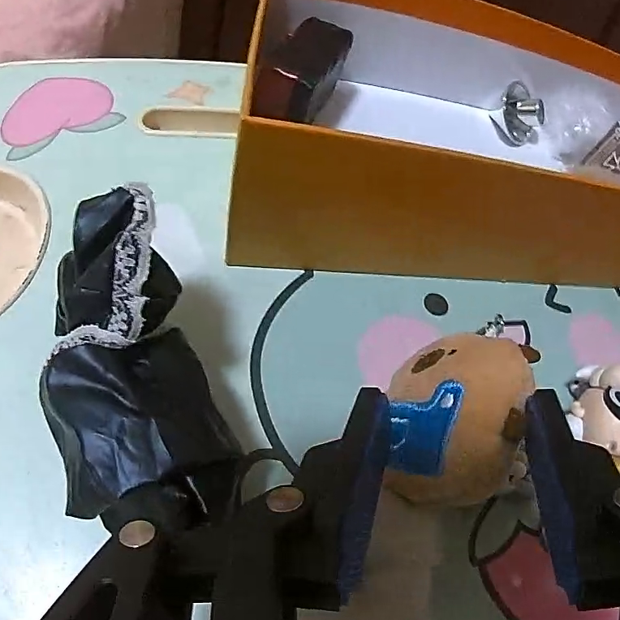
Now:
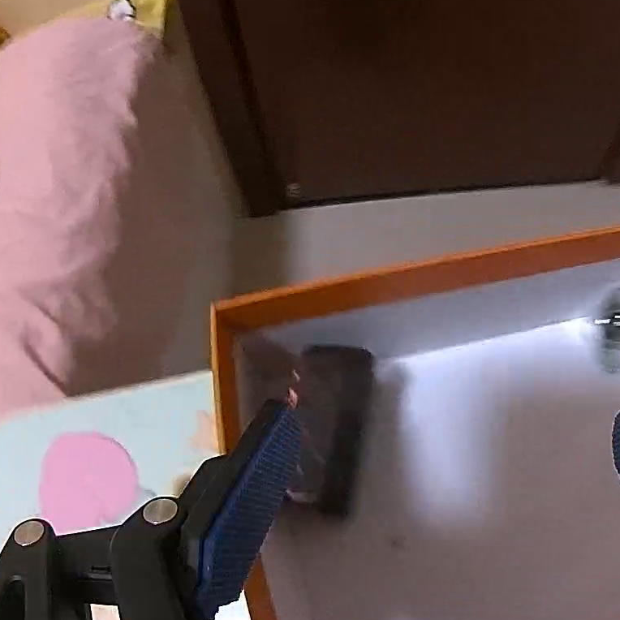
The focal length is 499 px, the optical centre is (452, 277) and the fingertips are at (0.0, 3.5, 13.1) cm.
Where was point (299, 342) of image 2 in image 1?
[304, 12]
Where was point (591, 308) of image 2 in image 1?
[496, 100]
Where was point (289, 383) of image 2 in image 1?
[285, 41]
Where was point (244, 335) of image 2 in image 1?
out of view
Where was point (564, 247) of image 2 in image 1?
[488, 14]
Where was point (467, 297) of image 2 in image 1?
[416, 30]
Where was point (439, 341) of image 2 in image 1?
[387, 71]
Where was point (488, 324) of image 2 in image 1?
[423, 71]
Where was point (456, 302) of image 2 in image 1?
[409, 32]
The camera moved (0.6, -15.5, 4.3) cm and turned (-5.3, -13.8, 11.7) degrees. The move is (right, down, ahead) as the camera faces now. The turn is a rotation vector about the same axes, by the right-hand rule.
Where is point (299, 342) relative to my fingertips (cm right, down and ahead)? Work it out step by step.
Same point in image 1: (304, 12)
Lens distortion: too large to triangulate
Estimated depth ≈ 16.8 cm
Right of the camera ≈ -5.4 cm
Down from the camera ≈ 2.3 cm
From the fingertips = (right, down, depth) - fingertips = (-5.4, 2.3, 16.8) - (0.0, 3.5, 13.1) = (-5.4, -1.2, 3.7) cm
Between the fingers? no
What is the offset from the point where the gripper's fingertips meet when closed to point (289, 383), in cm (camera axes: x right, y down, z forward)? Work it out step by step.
Same point in image 1: (285, 41)
Lens distortion: too large to triangulate
Estimated depth ≈ 16.8 cm
Right of the camera ≈ -5.8 cm
Down from the camera ≈ 3.8 cm
From the fingertips = (right, down, depth) - fingertips = (-5.8, 3.8, 16.8) - (0.0, 3.5, 13.1) = (-5.8, 0.3, 3.7) cm
Between the fingers? no
